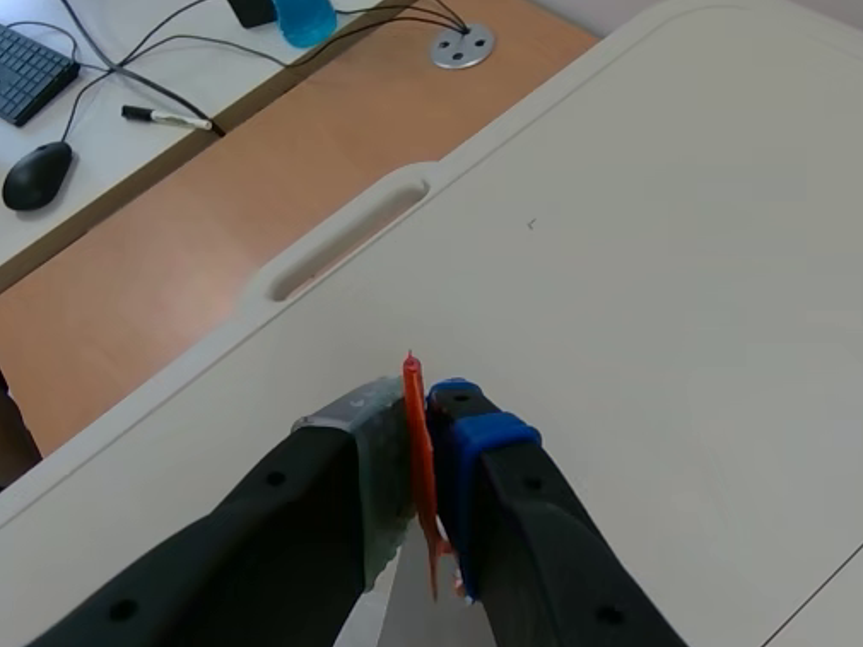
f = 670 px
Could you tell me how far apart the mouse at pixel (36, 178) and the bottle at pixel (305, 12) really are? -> 36.0 centimetres
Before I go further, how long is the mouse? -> 9.6 centimetres
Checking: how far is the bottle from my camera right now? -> 77.6 centimetres
